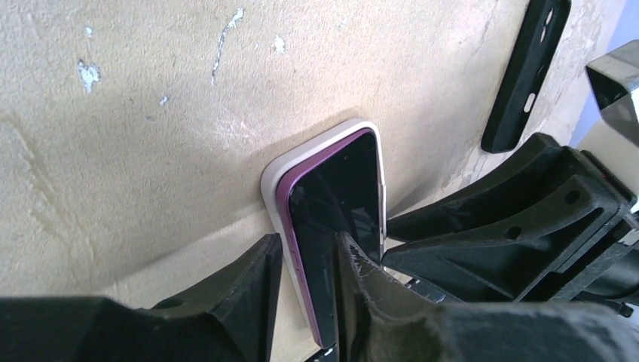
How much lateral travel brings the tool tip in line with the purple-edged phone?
0.009 m to the right
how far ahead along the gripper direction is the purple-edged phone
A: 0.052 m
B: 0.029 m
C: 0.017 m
B
